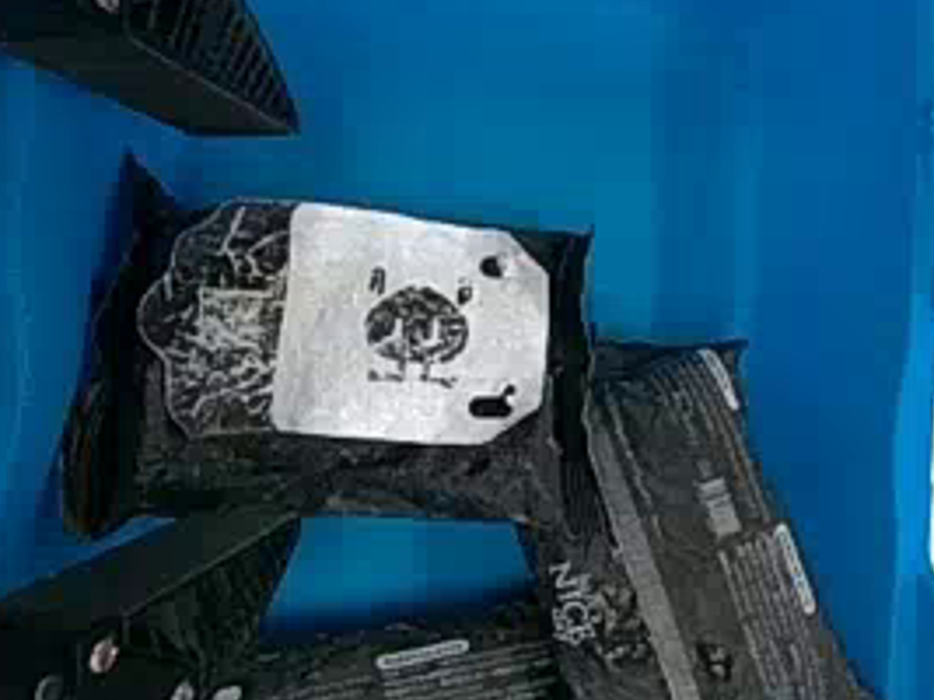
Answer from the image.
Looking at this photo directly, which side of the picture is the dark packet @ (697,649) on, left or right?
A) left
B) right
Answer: B
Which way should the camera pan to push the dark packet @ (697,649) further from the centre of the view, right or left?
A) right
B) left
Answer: B
